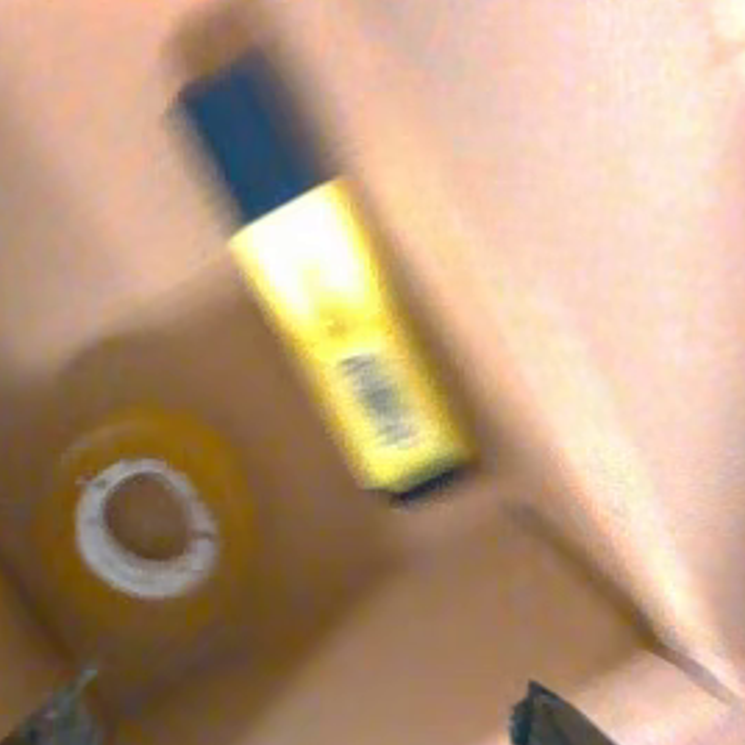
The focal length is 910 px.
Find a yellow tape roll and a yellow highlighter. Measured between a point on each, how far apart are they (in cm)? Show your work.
Yellow tape roll: at (148, 501), depth ~ 24.0 cm
Yellow highlighter: at (304, 251), depth ~ 22.0 cm
Gap in the image plane ~ 7.5 cm
Depth gap = 24.0 - 22.0 = 2.0 cm
Distance = sqrt(gap in the image plane**2 + depth gap**2) = sqrt(7.5**2 + 2.0**2) = 7.8 cm
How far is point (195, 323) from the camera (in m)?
0.235
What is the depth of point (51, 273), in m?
0.230
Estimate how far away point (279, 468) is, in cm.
24.4
